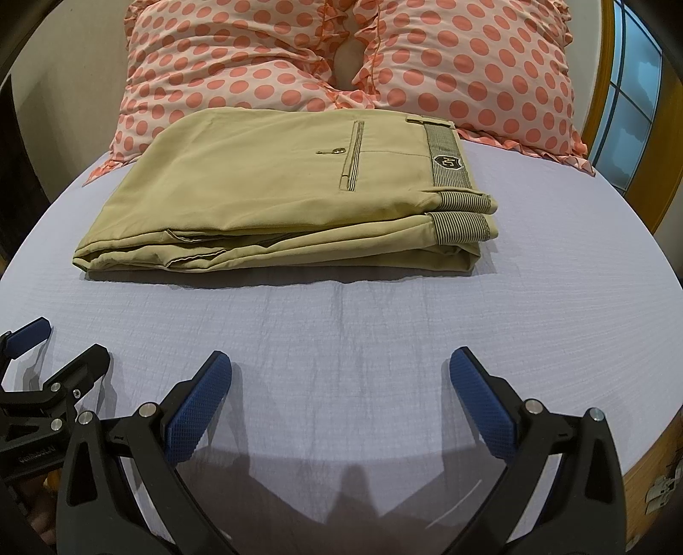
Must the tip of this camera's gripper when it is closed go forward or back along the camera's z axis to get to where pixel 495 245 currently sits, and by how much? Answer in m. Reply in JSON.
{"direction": "forward", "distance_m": 0.031}

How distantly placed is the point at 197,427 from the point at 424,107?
0.393 m

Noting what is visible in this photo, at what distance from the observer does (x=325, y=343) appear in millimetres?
121

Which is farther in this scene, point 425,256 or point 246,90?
point 246,90

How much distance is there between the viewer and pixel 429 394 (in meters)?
0.104

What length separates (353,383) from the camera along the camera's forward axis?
0.109m

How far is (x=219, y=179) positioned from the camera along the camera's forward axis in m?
0.192

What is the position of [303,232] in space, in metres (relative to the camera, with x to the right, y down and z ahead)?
(-0.020, -0.024, 0.138)

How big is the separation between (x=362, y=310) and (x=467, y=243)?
0.228ft

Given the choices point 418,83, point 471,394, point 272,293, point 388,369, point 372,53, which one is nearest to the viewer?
point 471,394

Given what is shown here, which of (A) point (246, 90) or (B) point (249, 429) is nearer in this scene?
(B) point (249, 429)

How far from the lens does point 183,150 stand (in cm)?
23.2

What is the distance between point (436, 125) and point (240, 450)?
0.308 meters

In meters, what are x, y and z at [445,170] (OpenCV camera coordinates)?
(0.082, -0.083, 0.183)

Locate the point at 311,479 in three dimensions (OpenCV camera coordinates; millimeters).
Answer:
(-12, 81, 82)

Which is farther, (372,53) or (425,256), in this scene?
(372,53)

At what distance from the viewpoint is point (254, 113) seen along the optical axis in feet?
0.875

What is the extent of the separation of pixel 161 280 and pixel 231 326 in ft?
0.233

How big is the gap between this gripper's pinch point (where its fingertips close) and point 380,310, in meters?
0.028

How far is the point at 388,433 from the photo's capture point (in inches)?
3.71

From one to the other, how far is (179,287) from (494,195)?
26.4 cm

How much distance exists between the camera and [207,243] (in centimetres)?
13.6

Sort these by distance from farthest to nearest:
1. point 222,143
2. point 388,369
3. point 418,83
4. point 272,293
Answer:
point 418,83
point 222,143
point 272,293
point 388,369

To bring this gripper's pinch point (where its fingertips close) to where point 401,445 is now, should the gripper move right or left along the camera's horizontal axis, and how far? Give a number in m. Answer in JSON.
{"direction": "right", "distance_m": 0.024}

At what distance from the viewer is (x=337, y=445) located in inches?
3.61

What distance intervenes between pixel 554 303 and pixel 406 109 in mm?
303

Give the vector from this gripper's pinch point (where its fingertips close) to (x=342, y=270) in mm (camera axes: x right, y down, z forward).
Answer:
(0, -40, 19)
